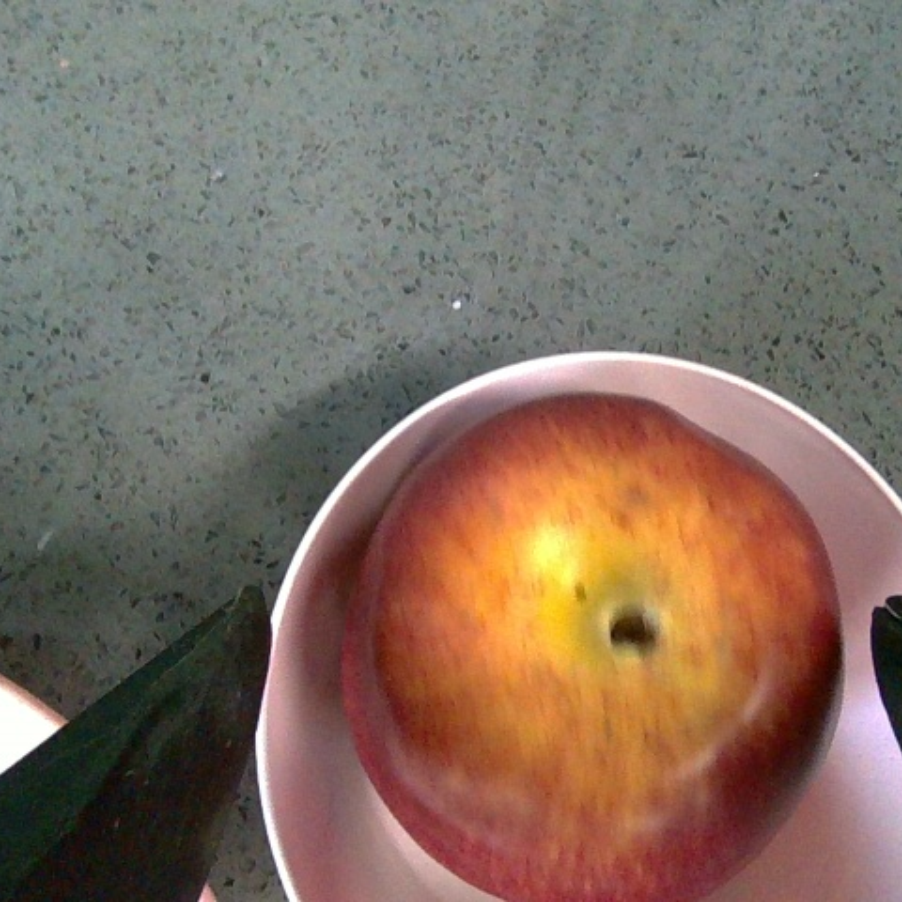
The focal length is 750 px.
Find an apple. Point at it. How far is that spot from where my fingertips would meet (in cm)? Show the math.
Where the fingertips would meet: at (560, 620), depth ≈ 10.2 cm
Apple: at (594, 639), depth ≈ 8.9 cm
Ahead = object depth − fingertip depth = 8.9 − 10.2 = -1.3 cm
Right of the fingertips ≈ 0.3 cm
Down from the fingertips ≈ 0.0 cm
Total distance = √(ahead² + right² + down²) = √((-1.3)² + 0.3² + 0.0²) = 1.3 cm
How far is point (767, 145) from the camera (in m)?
0.212
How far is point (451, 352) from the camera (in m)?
0.179
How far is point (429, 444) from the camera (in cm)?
12.5
